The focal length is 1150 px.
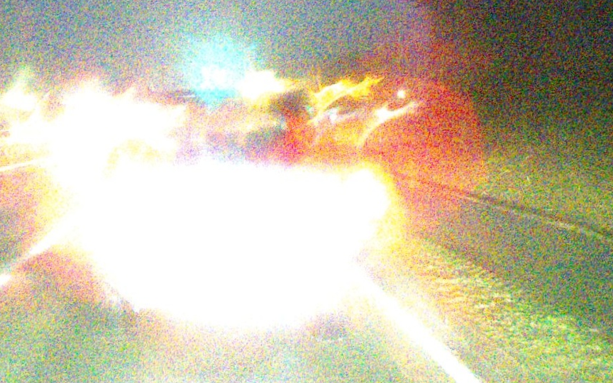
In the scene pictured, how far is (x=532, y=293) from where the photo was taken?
9.71m

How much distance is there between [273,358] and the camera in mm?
7418

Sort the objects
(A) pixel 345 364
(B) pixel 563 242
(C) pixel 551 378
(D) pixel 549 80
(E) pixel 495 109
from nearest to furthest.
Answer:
1. (C) pixel 551 378
2. (A) pixel 345 364
3. (B) pixel 563 242
4. (D) pixel 549 80
5. (E) pixel 495 109

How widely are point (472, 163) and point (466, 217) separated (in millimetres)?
13801

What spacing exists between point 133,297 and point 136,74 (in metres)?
1.35

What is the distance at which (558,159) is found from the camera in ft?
85.6

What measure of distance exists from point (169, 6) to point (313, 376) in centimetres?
241

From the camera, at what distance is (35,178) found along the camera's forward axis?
7.11m

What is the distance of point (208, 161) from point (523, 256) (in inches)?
253

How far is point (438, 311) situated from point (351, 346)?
176 cm

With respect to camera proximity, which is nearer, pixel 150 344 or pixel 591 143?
pixel 150 344

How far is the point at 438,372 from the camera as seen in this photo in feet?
24.4

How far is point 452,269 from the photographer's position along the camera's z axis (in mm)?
11336

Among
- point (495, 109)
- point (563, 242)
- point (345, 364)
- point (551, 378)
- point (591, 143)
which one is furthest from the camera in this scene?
point (495, 109)

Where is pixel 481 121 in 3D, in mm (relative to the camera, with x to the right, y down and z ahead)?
(5541, -2125, 36769)

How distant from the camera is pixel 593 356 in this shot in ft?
23.9

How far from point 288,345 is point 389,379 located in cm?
69

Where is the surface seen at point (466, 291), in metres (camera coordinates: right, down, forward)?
(1.34, 0.80, 9.84)

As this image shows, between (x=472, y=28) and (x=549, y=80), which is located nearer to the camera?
(x=549, y=80)

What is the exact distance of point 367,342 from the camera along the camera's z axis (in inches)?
307

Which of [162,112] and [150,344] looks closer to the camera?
[162,112]

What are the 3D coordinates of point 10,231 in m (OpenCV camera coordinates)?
(-4.06, 0.53, 15.59)

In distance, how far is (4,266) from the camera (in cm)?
1167
